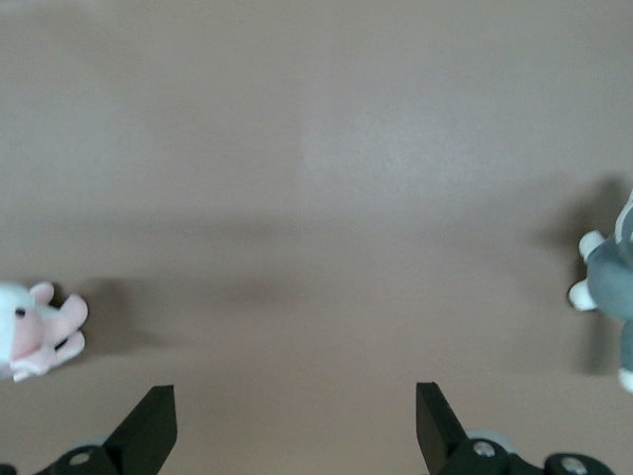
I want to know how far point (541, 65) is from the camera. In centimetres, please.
53.5
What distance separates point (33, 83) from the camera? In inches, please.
22.6
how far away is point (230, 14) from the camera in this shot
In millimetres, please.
548
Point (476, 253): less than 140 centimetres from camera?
Yes
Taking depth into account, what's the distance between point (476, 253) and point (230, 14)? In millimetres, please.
469
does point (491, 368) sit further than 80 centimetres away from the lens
No
